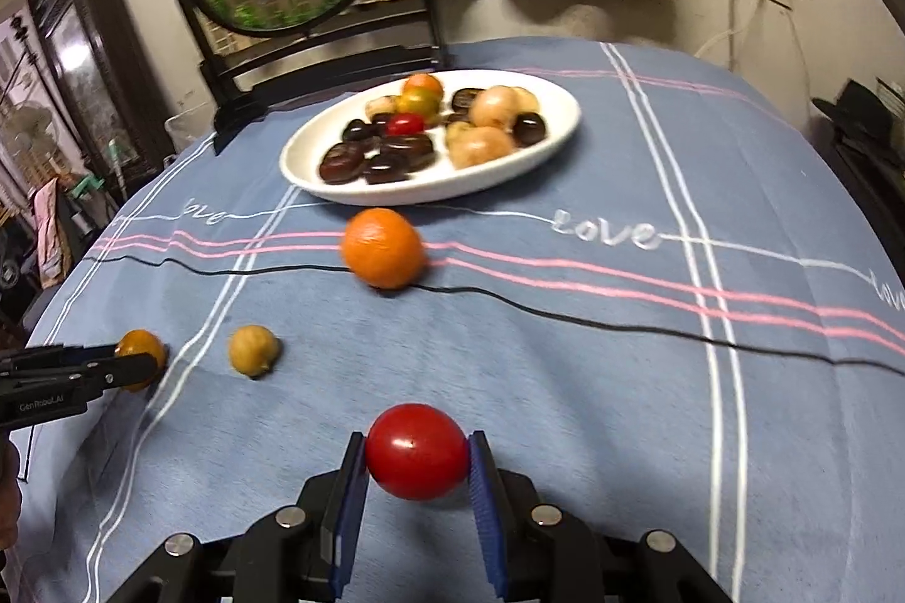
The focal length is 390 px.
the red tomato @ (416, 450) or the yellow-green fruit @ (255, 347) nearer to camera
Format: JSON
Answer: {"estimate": "red tomato"}
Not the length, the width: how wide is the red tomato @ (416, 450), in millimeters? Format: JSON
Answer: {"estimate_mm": 30}
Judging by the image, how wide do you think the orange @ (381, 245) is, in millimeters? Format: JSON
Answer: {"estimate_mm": 46}
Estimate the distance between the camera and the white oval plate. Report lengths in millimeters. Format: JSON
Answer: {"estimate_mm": 209}
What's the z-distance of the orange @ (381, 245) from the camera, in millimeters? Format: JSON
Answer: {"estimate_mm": 189}
